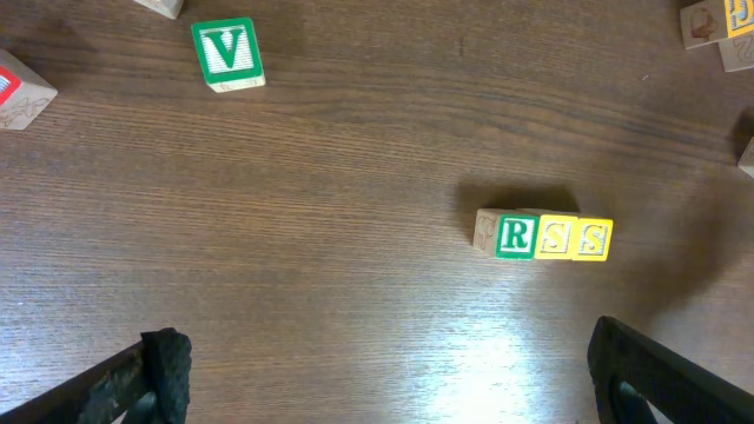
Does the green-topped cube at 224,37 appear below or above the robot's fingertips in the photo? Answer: Above
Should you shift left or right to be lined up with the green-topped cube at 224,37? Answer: Left
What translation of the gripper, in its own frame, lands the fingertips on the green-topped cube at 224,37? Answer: 7.8 cm left, then 6.7 cm up, then 14.4 cm forward
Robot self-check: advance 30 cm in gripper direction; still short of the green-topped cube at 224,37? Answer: No
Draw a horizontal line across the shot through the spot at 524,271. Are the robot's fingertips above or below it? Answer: Below
